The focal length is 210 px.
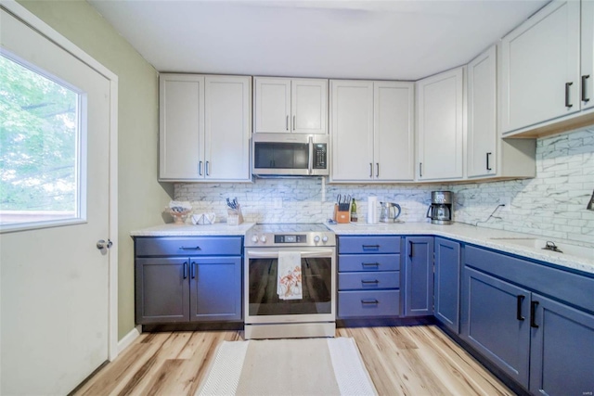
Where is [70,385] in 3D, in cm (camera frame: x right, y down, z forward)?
(-137, 113, 128)

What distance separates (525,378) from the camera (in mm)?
1207

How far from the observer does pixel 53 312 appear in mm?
1188

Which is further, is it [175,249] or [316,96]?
[316,96]

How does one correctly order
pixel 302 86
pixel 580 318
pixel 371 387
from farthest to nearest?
pixel 302 86 > pixel 371 387 > pixel 580 318

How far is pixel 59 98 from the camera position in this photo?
48.7 inches

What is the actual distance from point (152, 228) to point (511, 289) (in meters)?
2.71

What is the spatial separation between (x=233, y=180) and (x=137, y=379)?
5.50 ft

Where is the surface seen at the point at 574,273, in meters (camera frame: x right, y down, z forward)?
(1.34, 0.36, 1.02)

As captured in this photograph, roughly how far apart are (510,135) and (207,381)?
9.29 feet

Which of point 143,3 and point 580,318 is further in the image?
point 143,3

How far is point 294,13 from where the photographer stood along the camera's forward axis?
56.7 inches

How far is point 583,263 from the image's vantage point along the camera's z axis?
98cm

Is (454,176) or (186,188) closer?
(454,176)

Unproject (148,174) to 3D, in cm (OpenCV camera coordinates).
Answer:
(-143, -22, 204)

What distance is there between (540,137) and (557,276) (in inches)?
49.2

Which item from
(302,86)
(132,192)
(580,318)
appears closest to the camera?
(580,318)

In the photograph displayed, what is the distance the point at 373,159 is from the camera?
231 cm

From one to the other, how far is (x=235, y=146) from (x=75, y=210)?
1.32 m

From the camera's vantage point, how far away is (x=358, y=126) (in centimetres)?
229

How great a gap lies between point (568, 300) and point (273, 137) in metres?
2.19

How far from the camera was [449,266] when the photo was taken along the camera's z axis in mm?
1786

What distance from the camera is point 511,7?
1.40 m
